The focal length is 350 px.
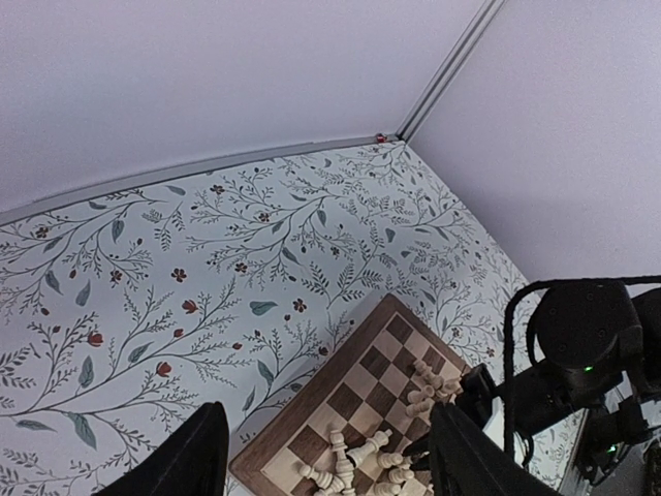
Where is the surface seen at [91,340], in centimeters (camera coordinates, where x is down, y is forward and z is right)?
(9.3, 27.6, -22.5)

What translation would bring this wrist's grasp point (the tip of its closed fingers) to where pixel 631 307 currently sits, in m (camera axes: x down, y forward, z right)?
(-0.012, 0.065, 0.187)

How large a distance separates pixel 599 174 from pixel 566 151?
8.3cm

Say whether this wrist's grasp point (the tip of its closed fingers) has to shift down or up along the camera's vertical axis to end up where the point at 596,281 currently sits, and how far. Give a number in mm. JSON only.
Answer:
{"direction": "up", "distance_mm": 27}

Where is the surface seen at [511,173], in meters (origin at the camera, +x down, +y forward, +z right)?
(-0.152, 0.684, 0.399)

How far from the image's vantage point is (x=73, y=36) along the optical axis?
233 millimetres

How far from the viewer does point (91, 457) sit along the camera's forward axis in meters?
0.21

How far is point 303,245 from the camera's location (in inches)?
18.28

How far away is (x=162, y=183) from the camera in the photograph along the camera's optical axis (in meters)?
0.42

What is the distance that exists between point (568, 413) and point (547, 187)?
55.9 centimetres

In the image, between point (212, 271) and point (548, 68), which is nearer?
point (212, 271)

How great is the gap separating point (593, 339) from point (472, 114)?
665 millimetres

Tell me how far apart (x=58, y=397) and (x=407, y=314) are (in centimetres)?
39.9

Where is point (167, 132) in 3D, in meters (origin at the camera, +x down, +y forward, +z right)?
(-0.145, 0.418, -0.211)

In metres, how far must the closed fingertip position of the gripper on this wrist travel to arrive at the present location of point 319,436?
0.24

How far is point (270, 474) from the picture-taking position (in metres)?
0.26

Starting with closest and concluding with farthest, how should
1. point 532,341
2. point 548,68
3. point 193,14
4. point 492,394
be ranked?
point 532,341 → point 492,394 → point 193,14 → point 548,68

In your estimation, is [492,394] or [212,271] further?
[212,271]

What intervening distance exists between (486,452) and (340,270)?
0.40 metres

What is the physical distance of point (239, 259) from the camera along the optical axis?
408mm

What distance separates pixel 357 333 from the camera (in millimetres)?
385

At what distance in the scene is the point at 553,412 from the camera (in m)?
0.22

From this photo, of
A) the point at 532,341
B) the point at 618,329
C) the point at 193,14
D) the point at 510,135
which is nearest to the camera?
the point at 618,329

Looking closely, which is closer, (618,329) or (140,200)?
(618,329)

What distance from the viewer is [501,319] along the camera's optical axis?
551mm

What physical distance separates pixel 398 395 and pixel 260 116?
429 millimetres

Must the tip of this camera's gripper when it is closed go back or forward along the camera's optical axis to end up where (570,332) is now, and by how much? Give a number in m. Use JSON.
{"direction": "forward", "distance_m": 0.086}
